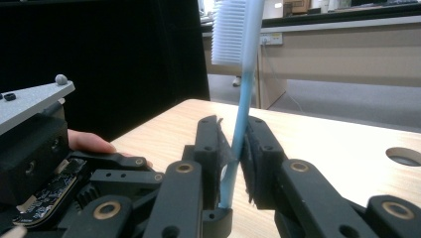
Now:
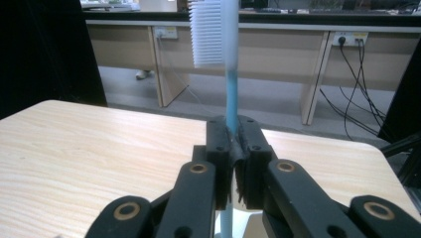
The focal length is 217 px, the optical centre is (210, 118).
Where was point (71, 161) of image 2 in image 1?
hidden
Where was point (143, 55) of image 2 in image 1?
hidden
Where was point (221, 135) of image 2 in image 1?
on the gripper
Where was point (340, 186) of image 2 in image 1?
out of view
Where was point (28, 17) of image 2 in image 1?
[162, 35]
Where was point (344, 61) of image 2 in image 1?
out of view
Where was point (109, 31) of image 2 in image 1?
hidden
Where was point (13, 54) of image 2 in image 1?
[149, 65]
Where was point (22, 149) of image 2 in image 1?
[186, 136]
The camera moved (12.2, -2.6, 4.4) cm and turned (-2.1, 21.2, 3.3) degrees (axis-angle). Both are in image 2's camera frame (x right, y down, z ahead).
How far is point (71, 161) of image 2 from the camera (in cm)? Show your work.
Same point in image 1: hidden, so can't triangulate
Depth ≈ 36.9 cm
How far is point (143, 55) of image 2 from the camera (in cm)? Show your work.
Same point in image 1: hidden, so can't triangulate
Depth ≈ 159.9 cm
